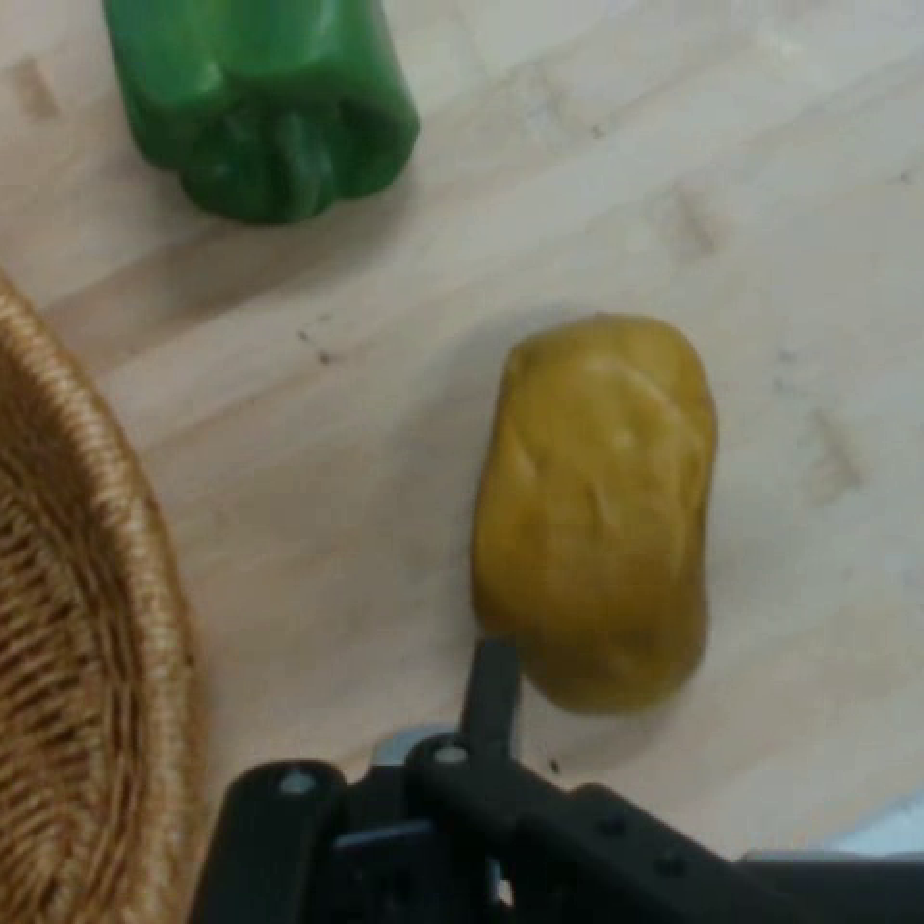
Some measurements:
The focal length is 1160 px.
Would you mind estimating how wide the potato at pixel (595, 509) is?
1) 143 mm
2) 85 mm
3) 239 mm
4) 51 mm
4
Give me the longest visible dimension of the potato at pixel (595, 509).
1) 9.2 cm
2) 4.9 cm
1
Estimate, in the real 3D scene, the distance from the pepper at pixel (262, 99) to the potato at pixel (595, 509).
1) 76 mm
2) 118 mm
2
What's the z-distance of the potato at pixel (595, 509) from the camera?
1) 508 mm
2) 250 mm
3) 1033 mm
2
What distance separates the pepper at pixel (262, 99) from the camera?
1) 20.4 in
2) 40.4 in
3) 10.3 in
3
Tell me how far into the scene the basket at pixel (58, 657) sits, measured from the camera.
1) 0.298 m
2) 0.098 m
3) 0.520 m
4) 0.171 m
1
